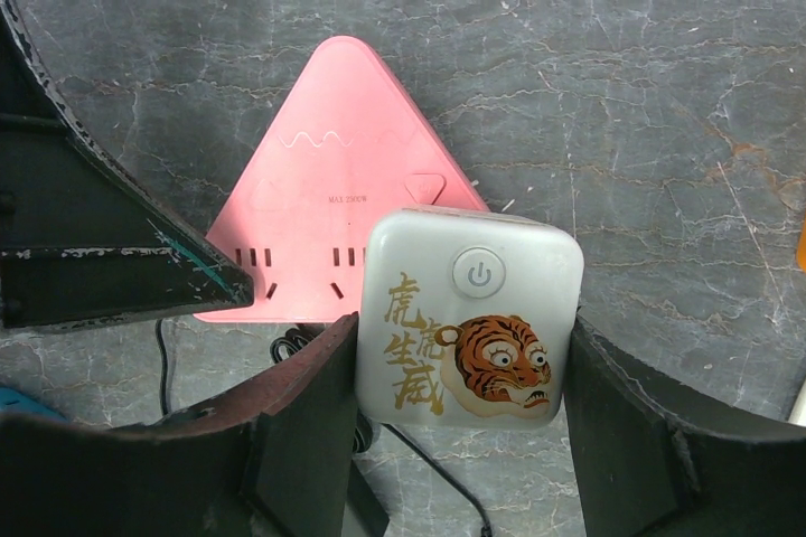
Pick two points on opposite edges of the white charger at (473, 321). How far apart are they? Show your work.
Real span ≈ 5.3 cm
Opposite edges: (361, 308), (570, 333)
Apparent span = √((570 - 361)² + (333 - 308)²) = 210 px
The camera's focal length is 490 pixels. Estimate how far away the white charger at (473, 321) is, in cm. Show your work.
Distance = focal length × real span / apparent span = 490 × 5.3 / 210 = 12.4 cm
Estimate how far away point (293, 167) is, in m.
0.19
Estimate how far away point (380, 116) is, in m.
0.19
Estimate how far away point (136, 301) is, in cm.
16.1
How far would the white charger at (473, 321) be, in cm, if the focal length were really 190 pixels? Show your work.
Distance = focal length × real span / apparent span = 190 × 5.3 / 210 = 4.8 cm
